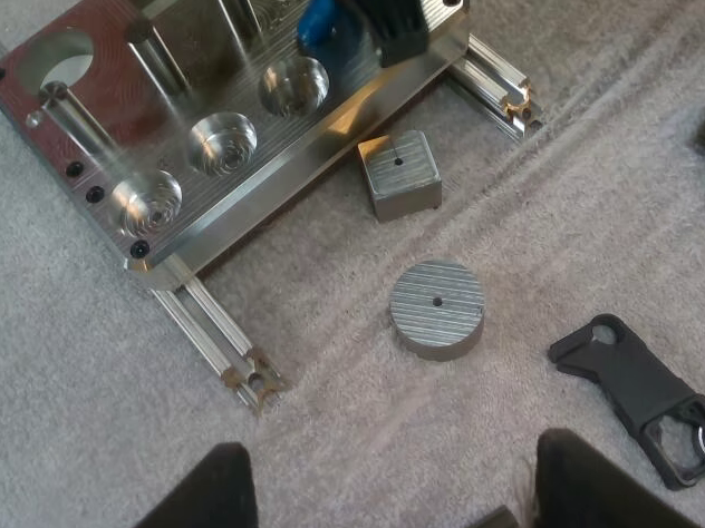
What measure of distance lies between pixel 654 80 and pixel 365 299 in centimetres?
22.3

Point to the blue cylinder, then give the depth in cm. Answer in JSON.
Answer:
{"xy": [321, 21], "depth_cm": 38.5}

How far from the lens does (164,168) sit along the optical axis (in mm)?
380

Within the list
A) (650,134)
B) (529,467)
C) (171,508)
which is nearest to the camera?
(171,508)

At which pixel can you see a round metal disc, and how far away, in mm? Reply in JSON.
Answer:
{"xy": [438, 308], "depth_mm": 354}

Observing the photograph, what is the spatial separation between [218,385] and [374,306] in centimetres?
9.9

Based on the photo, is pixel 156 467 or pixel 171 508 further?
pixel 156 467

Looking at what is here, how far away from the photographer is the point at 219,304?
1.248 feet

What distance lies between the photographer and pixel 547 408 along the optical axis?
0.352m

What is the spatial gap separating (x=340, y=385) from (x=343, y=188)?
125 millimetres

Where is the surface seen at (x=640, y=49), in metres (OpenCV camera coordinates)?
(0.181, -0.135, 0.428)

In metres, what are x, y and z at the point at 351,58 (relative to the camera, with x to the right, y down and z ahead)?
(0.000, -0.117, 0.389)

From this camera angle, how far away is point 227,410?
1.243 feet

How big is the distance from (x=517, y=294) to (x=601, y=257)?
0.052 metres

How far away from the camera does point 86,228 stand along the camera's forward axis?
1.446ft

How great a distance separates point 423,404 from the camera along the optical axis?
0.363 metres

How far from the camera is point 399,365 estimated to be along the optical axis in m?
0.373

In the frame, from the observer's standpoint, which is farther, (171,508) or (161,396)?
(161,396)

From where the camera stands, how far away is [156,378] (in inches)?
15.50
